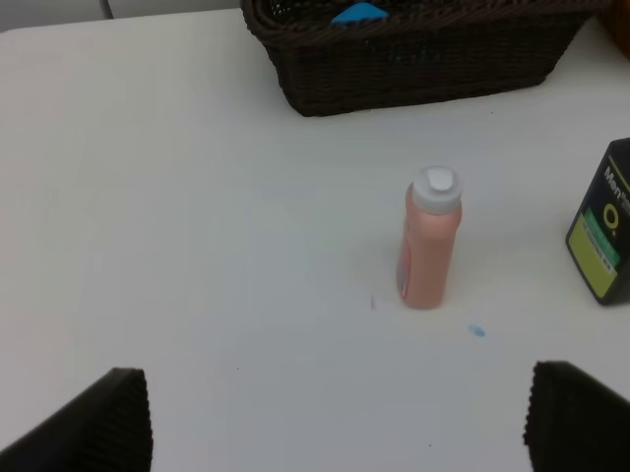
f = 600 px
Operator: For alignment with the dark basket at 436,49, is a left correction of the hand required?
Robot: No
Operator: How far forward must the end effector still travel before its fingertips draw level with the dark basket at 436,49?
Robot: To be level with the dark basket at 436,49, the gripper must still advance 0.433 m.
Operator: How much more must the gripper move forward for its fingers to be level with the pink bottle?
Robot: Counting only the direction the gripper points, the pink bottle is ahead of the jaw tips by 0.222 m.
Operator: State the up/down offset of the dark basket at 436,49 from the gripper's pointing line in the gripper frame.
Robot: In the end effector's frame, the dark basket at 436,49's up/down displacement from the approach line is 0.024 m up.
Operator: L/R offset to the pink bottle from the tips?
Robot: The lateral shift required before the jaws line up with the pink bottle is 0.063 m right.
